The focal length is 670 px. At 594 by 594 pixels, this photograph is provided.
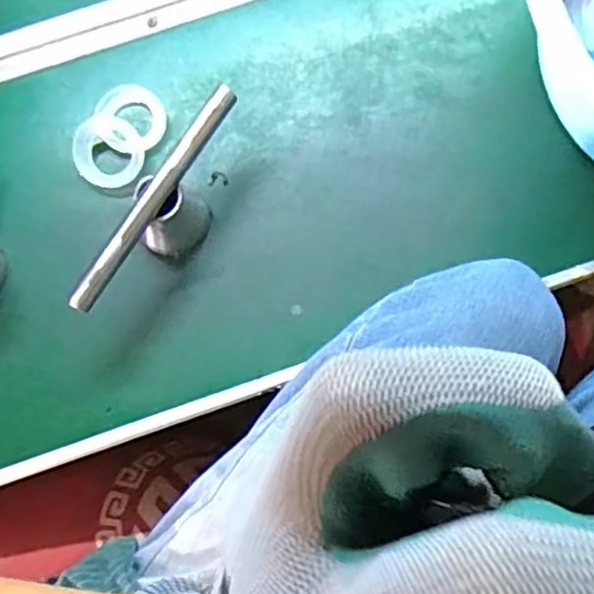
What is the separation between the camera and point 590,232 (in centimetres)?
55.5

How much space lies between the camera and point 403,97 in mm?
583

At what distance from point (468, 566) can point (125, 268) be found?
19.16 inches

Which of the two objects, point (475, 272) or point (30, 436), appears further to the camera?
point (30, 436)

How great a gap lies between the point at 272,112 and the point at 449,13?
18.5 centimetres

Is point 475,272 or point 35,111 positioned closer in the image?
point 475,272

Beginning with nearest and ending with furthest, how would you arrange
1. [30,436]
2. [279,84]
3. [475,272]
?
[475,272] → [30,436] → [279,84]

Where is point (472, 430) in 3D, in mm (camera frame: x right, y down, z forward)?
(26, 20, 99)

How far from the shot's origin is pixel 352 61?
23.44 inches

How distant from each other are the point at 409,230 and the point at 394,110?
0.109 metres

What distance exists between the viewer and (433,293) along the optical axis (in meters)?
0.416

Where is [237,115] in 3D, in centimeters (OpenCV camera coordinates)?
(-5.1, -15.5, 58.0)

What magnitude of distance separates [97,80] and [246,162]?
6.14 inches

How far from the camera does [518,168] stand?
566mm

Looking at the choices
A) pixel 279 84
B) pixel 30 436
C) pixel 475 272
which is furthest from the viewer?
pixel 279 84

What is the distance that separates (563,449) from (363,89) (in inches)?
20.69

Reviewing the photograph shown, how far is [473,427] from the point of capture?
9.9 cm

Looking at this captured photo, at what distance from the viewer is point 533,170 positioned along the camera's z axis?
56.6 cm

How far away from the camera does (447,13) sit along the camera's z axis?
60.3 centimetres

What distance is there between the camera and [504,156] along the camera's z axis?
0.567 meters

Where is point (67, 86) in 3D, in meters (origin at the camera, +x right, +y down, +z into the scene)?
(-0.200, -0.185, 0.598)

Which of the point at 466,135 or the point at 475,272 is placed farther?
the point at 466,135

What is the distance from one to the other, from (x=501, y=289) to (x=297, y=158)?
0.241 metres
